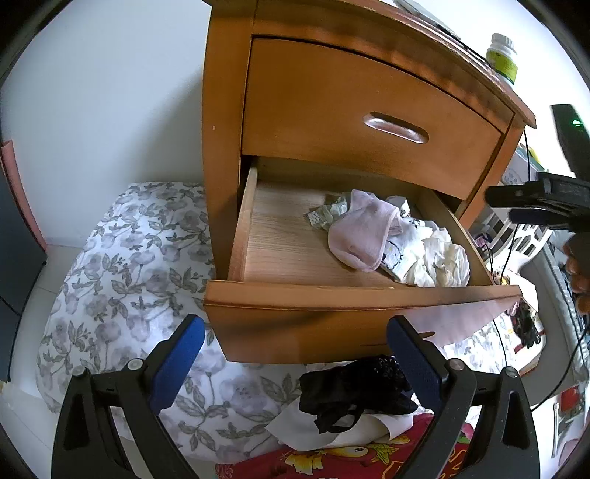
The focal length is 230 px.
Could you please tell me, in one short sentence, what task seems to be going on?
A robot seems to be sorting or putting away small cloth items at an open drawer.
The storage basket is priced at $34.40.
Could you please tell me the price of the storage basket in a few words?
It is $34.40.
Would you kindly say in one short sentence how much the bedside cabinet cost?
I'm afraid the photo can't show what the cabinet cost.
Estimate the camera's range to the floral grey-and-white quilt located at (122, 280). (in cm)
39 cm
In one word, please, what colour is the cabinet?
Brown
